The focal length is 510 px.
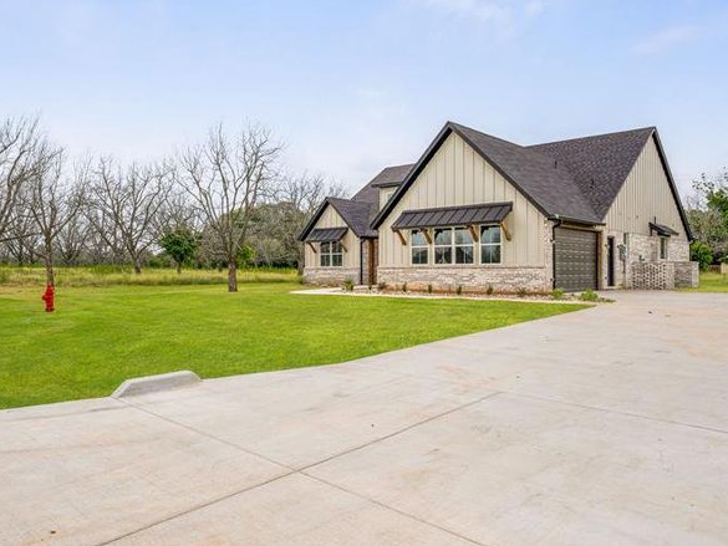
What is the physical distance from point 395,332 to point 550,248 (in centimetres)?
1123

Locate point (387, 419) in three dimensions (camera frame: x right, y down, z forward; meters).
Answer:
(0.20, 1.38, 4.80)

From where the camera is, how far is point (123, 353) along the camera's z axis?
8.21 meters

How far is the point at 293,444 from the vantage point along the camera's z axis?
159 inches

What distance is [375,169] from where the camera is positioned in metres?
63.9

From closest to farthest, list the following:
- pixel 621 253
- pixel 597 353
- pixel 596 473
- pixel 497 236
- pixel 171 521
1. pixel 171 521
2. pixel 596 473
3. pixel 597 353
4. pixel 497 236
5. pixel 621 253

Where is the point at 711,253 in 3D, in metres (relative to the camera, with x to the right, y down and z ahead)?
(26.14, -1.53, 41.44)

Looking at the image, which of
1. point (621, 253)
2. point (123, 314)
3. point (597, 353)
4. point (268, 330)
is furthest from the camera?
point (621, 253)

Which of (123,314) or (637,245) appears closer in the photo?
(123,314)

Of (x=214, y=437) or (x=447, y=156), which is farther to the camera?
(x=447, y=156)

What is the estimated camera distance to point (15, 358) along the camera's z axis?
780 cm

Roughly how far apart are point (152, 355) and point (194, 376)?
2.46m

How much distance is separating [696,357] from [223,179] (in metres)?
25.3

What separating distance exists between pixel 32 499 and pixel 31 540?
21.9 inches

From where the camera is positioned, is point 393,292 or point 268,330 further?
point 393,292

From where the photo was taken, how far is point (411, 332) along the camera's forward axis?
10460 millimetres

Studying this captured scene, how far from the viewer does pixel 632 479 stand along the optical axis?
12.0 ft

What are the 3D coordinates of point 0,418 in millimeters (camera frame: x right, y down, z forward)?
(-3514, 1409, 4562)

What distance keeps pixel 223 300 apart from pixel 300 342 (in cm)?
1040

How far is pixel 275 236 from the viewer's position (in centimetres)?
4901

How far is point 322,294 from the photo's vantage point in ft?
73.9

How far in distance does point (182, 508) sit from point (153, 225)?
48.4 metres

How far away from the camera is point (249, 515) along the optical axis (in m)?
2.85
